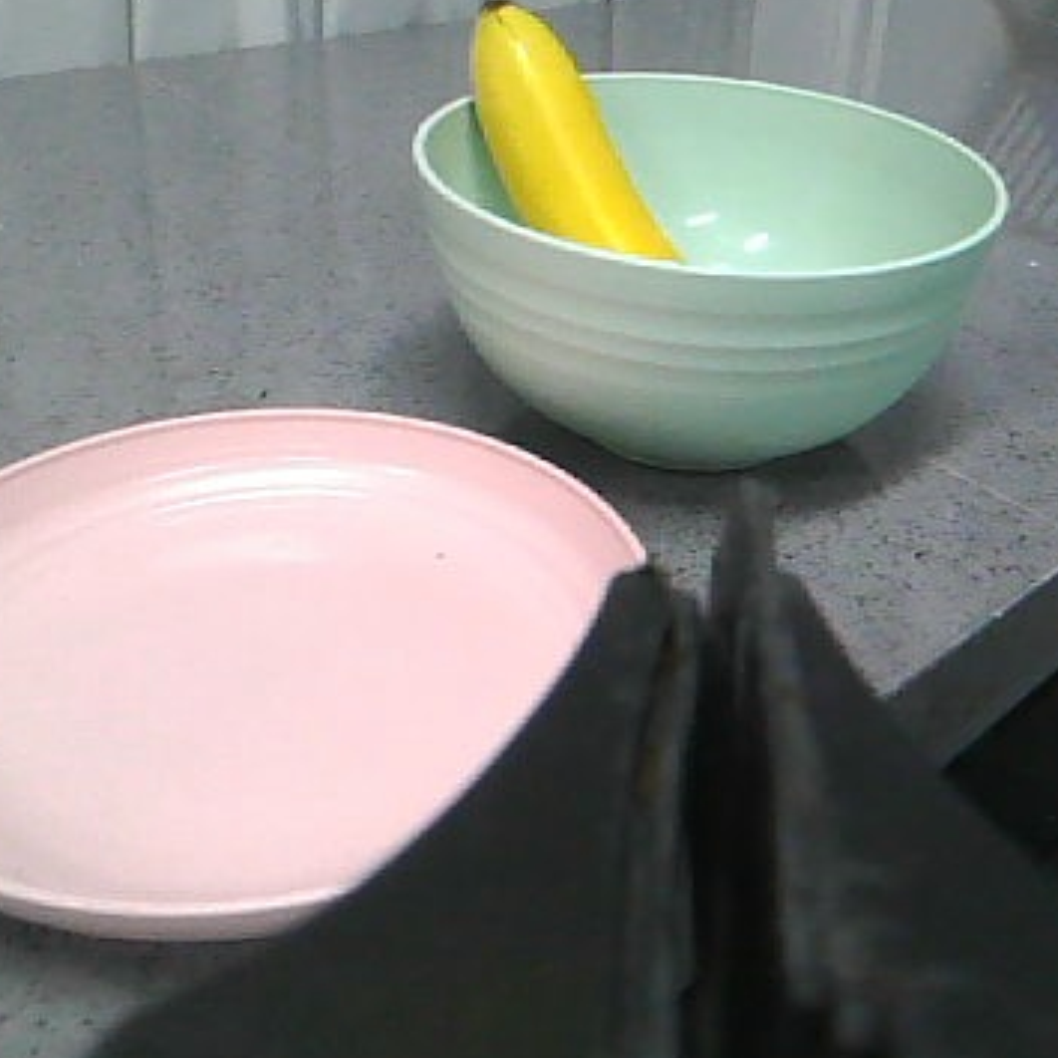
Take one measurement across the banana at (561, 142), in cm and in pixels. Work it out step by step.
Actual size ≈ 3.9 cm
Edges: (504, 173), (601, 121)
Size in the image = √((601 - 504)² + (173 - 121)²) = 110 px
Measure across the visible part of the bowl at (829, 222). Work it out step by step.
Actual size ≈ 16.3 cm
Edges: (443, 271), (975, 271)
Size in the image = 975 - 443 = 532 px
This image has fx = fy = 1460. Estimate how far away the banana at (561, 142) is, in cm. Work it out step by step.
Distance = focal length · actual size / size in the image = 1460 · 3.9 / 110 = 51.8 cm
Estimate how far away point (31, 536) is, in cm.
40.3
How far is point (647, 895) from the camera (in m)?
0.079
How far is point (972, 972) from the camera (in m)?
0.065
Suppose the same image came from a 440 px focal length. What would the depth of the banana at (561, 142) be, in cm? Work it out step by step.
Distance = focal length · actual size / size in the image = 440 · 3.9 / 110 = 15.6 cm
